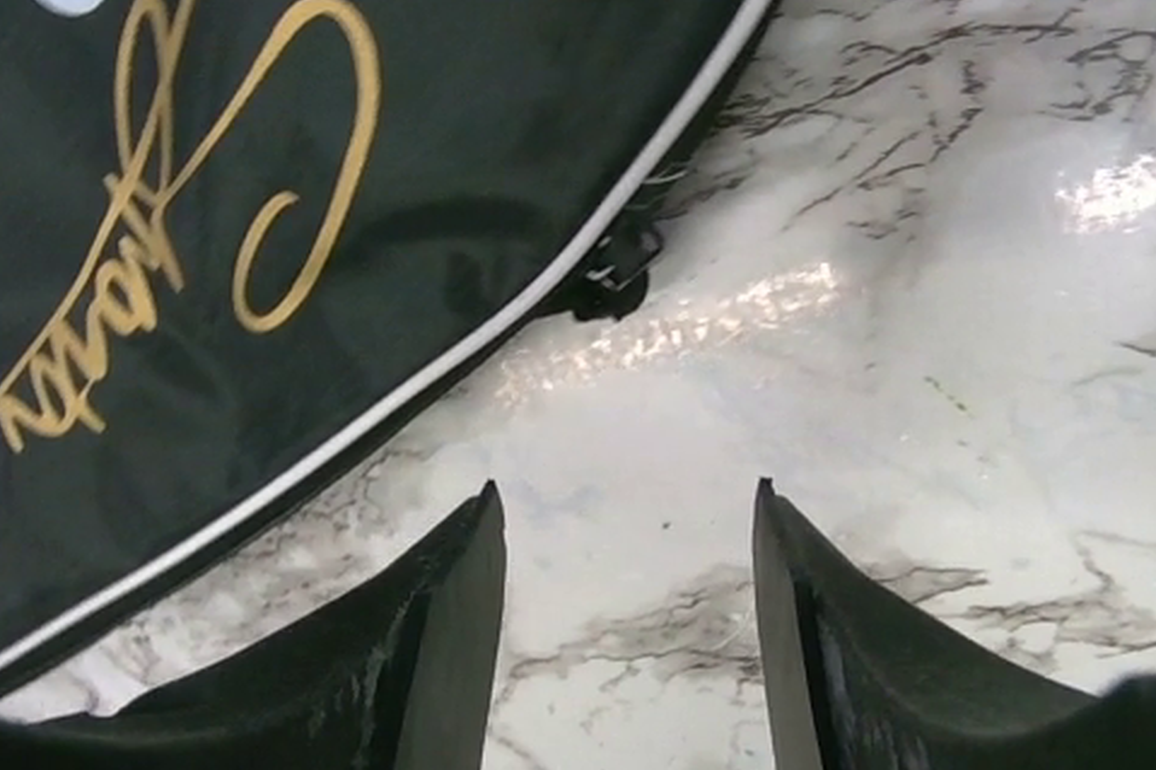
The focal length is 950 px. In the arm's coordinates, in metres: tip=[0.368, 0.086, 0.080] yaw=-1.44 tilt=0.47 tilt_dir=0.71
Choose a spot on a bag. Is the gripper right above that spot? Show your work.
Bag: at (281, 100)
Where the gripper would land: (717, 346)
Gap right in the picture ~ -0.071 m
Gap up in the picture ~ 0.055 m
Picture right, in the arm's axes = (cos(yaw), sin(yaw)) = (cos(-1.44), sin(-1.44)) = (0.130, -0.991)
Picture up, in the arm's axes = (-sin(yaw), cos(yaw)) = (0.991, 0.130)
Move = gap right * picture right + gap up * picture up = -0.071 * (0.130, -0.991) + 0.055 * (0.991, 0.130) = (0.045, 0.078) m
New position = tip + move = (0.368, 0.086) + (0.045, 0.078) = (0.413, 0.164) m
Length of the move = sqrt(0.045**2 + 0.078**2) = 0.090 m
Lined up (within 0.02 m)? 0.090 >= 0.02, so no
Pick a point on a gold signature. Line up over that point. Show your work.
Gold signature: at (39, 399)
Where the gripper would land: (717, 346)
Gap right in the picture ~ -0.145 m
Gap up in the picture ~ -0.011 m
Picture right, in the arm's axes = (cos(yaw), sin(yaw)) = (cos(-1.44), sin(-1.44)) = (0.130, -0.991)
Picture up, in the arm's axes = (-sin(yaw), cos(yaw)) = (0.991, 0.130)
Move = gap right * picture right + gap up * picture up = -0.145 * (0.130, -0.991) + (-0.011) * (0.991, 0.130) = (-0.030, 0.142) m
New position = tip + move = (0.368, 0.086) + (-0.030, 0.142) = (0.338, 0.228) m
Length of the move = sqrt((-0.030)**2 + 0.142**2) = 0.145 m
Lined up to begin with (within 0.02 m)? 0.145 >= 0.02, so no
